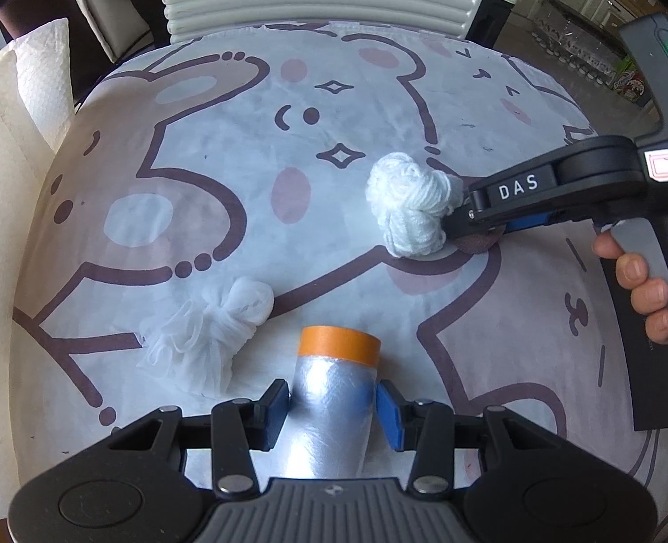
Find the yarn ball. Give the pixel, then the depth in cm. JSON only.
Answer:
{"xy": [406, 203], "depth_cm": 18.5}

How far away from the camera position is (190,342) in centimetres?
14.9

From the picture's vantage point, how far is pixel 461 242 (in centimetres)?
21.5

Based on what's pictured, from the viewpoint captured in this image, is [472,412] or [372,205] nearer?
[472,412]

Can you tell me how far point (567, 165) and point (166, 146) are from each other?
0.29 meters

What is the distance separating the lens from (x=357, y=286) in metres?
0.20

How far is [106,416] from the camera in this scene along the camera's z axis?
158mm

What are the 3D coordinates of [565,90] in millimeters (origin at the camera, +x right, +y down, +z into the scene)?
(384, -319, 389)

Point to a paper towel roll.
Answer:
[41,88]

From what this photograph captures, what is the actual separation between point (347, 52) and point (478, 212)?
0.27 m

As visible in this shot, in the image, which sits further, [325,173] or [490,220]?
[325,173]

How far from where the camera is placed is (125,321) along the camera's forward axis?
183mm

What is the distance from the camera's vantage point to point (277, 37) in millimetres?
318

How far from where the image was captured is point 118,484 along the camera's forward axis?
0.153 feet

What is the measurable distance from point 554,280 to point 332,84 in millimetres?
268

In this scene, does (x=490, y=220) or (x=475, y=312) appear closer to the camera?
(x=490, y=220)

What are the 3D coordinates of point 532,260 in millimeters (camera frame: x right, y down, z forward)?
(158, -12, 229)

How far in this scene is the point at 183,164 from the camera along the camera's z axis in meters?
0.23

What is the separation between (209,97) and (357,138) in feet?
0.49
